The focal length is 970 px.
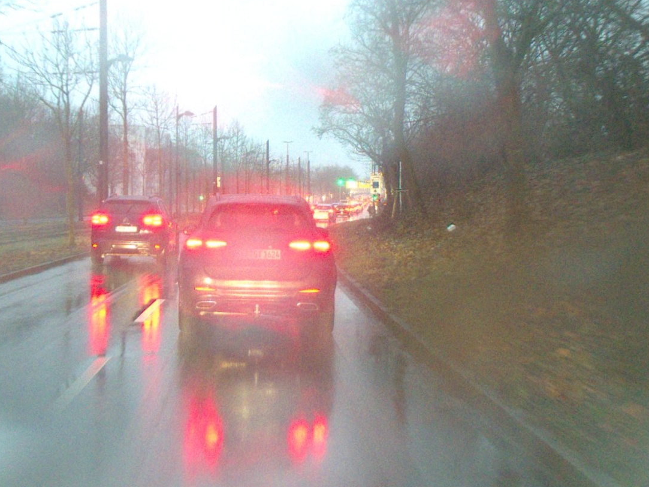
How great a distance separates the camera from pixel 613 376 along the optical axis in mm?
7215

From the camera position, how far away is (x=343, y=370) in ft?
34.3

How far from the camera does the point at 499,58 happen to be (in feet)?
52.7

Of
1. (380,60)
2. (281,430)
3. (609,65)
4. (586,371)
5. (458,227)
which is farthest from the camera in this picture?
(380,60)

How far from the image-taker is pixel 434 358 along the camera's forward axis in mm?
9833

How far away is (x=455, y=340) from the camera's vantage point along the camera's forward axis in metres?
10.0

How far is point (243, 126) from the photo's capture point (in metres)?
10.4

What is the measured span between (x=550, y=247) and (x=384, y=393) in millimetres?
4165

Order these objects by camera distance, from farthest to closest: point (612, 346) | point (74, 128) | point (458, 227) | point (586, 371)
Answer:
point (74, 128) > point (458, 227) > point (612, 346) > point (586, 371)

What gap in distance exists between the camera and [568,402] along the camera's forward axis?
686 cm

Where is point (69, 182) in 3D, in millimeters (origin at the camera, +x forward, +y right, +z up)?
(29293, -7834, 1786)

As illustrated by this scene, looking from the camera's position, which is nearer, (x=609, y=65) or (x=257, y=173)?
(x=257, y=173)

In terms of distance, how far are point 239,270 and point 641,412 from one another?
17.4 feet

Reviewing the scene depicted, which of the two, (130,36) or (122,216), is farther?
(130,36)

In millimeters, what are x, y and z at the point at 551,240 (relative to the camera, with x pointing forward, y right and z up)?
(13623, 3135, 40)

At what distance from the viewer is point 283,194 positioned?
10.4 metres

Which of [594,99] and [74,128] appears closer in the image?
[594,99]

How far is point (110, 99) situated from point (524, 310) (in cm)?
3091

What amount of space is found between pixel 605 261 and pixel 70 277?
560 inches

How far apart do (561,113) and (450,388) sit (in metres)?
18.3

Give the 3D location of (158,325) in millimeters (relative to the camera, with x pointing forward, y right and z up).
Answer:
(10301, -1773, -835)

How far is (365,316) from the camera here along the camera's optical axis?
34.5 ft

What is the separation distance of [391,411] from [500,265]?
500 centimetres
